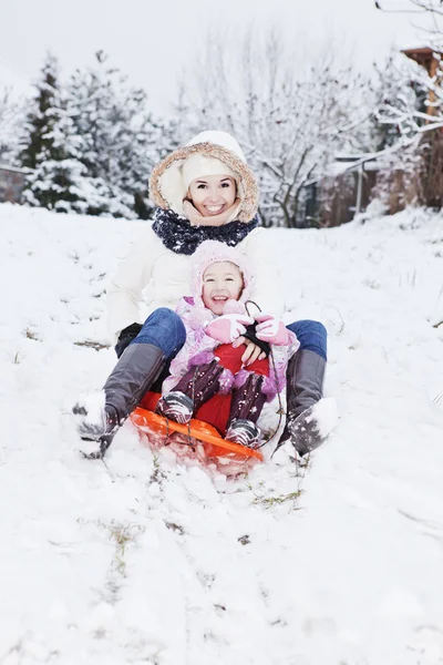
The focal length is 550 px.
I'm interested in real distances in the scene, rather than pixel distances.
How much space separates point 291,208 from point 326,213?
174 cm

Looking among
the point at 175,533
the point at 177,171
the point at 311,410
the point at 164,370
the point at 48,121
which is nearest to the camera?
the point at 175,533

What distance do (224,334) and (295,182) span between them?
1687cm

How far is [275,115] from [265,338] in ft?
60.7

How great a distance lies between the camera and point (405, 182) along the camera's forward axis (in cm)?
983

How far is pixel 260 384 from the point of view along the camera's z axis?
2338 millimetres

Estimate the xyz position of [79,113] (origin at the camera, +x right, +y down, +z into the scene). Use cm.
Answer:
(-460, -707, 1794)

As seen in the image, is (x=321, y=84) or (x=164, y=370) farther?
(x=321, y=84)

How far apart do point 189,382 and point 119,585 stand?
1.02m

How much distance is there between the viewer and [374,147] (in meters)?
20.3

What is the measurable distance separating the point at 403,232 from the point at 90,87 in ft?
48.1

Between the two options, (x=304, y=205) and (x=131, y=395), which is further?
(x=304, y=205)

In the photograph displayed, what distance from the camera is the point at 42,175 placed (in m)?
17.6

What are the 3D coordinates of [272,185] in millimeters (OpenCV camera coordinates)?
(1878, -5352, 20234)

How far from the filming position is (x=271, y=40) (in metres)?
21.0

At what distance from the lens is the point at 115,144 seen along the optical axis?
19250 millimetres

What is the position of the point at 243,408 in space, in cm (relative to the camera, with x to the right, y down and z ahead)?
(9, 31, 226)

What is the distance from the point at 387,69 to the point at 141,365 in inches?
780

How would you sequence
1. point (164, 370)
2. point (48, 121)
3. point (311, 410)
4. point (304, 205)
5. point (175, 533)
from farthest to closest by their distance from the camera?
point (304, 205), point (48, 121), point (164, 370), point (311, 410), point (175, 533)

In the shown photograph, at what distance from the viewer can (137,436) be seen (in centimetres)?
217

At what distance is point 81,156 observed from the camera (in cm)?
1783

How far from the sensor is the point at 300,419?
1.92 m
